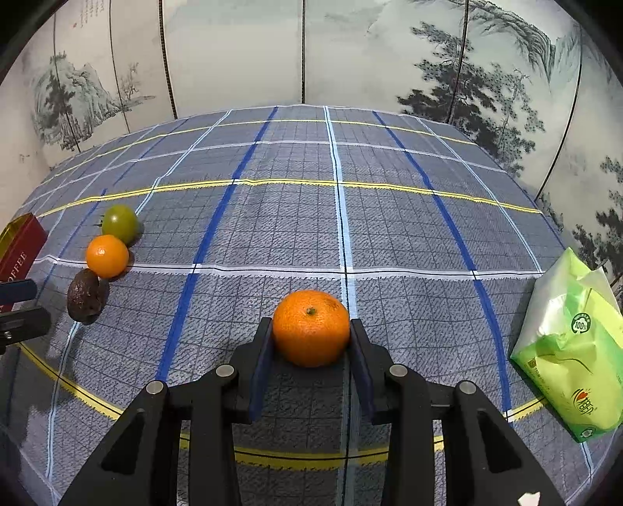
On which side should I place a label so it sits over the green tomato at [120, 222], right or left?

left

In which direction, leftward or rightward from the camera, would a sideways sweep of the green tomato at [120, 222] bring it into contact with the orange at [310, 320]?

rightward

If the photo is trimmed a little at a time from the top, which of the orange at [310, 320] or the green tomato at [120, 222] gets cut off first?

the green tomato

